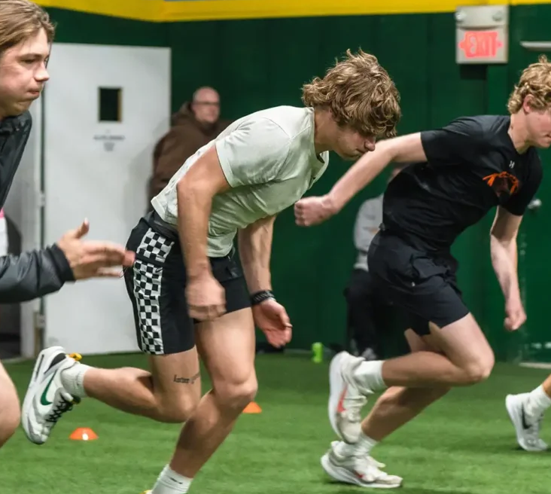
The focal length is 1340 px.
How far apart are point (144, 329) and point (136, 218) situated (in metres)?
6.15

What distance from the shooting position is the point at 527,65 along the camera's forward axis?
9.52 meters

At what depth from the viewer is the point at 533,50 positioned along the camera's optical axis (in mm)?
9369

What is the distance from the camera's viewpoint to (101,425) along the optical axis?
22.5ft

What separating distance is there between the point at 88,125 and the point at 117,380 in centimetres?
565

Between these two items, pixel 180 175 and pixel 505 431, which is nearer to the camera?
pixel 180 175

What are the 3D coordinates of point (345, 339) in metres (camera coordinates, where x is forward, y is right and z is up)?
(9.94, 0.52, -0.68)

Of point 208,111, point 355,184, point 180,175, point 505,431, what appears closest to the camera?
point 180,175

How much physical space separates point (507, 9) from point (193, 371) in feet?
19.0

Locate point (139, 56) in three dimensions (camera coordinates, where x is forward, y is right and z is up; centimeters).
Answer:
(1026, -103, 144)

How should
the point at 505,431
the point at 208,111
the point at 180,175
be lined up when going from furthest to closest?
the point at 208,111 > the point at 505,431 > the point at 180,175

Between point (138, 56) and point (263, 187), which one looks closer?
point (263, 187)

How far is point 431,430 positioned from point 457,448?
1.66ft

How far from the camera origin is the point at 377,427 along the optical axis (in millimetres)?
5388

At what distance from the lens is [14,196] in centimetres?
980

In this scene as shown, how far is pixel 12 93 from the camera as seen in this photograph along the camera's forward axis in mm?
3383

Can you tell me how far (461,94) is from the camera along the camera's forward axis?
9678mm

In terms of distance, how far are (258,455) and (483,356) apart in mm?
1414

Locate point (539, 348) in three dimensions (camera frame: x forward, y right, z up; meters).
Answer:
(9.51, 1.87, -0.72)

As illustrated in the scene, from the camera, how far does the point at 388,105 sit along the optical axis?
13.4 feet

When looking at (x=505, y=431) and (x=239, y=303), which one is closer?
(x=239, y=303)

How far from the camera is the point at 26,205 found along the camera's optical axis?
9708mm

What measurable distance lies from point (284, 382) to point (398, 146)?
370cm
